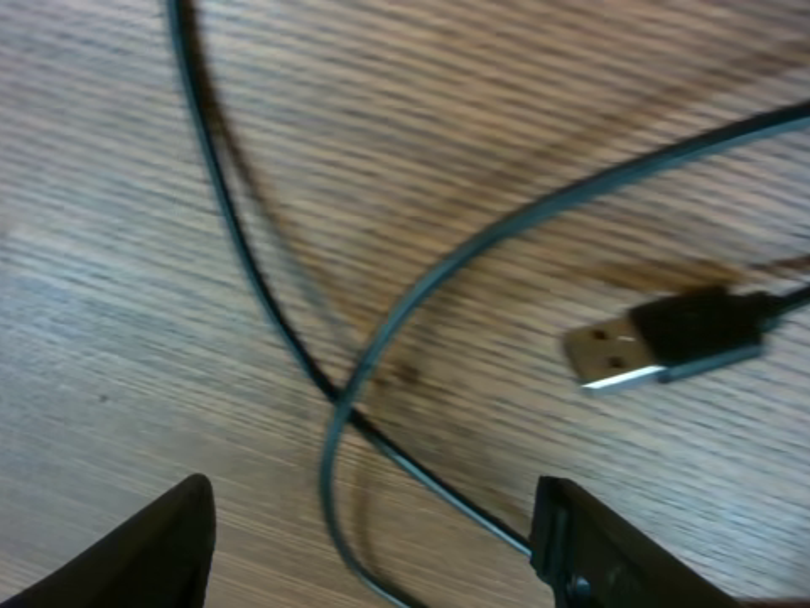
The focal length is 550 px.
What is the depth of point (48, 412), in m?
0.15
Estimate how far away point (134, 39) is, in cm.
9.6
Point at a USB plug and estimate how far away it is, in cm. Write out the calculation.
Location: (694, 331)
Edge pixels: (574, 367), (772, 310)
Apparent size = sqrt((772 - 574)**2 + (367 - 310)**2) = 206 px
True size ~ 3.3 cm
Depth = focal length * true size / apparent size = 550 * 3.3 / 206 = 8.8 cm
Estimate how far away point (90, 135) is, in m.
0.11
